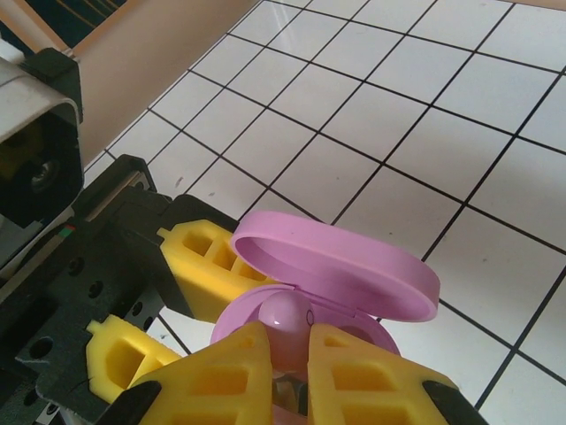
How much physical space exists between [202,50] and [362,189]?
0.429m

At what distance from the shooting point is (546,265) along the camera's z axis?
1.012 ft

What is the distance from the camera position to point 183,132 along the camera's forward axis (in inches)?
21.38

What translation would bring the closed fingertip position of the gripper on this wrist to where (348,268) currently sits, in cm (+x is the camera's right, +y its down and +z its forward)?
(1.6, -2.0, 0.5)

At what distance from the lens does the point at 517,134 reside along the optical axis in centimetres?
37.4

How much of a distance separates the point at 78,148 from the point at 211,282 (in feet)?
0.200

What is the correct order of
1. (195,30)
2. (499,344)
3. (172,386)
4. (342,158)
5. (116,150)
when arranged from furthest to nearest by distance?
(195,30) → (116,150) → (342,158) → (499,344) → (172,386)

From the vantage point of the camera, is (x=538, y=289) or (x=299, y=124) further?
(x=299, y=124)

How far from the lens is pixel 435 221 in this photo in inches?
14.06

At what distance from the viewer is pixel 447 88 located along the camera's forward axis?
0.431 metres

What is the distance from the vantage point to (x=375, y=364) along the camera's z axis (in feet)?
0.228

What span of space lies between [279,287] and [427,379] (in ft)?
0.195

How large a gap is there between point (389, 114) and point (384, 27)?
17.3 centimetres

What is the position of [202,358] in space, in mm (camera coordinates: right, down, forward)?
(-17, 29, 72)

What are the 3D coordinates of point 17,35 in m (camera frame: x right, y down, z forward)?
(-0.378, -0.257, 0.494)

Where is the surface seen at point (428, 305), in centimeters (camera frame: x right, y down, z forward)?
(3.7, 2.3, 8.7)

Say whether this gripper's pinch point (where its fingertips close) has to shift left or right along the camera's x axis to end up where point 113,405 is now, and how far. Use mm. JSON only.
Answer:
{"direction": "left", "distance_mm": 30}

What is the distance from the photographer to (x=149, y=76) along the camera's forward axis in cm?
64.7

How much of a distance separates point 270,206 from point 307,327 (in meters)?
0.343

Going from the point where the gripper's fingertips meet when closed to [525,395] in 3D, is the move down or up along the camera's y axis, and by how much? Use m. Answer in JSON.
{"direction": "down", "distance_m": 0.106}

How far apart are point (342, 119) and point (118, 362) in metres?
0.414

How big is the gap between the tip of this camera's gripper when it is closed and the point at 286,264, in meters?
0.029

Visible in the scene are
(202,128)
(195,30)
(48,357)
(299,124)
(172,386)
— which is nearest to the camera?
(172,386)

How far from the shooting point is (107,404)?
3.63 inches

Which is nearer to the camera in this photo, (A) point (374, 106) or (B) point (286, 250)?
(B) point (286, 250)

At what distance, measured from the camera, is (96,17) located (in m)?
0.550

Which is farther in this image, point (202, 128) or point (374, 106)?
point (202, 128)
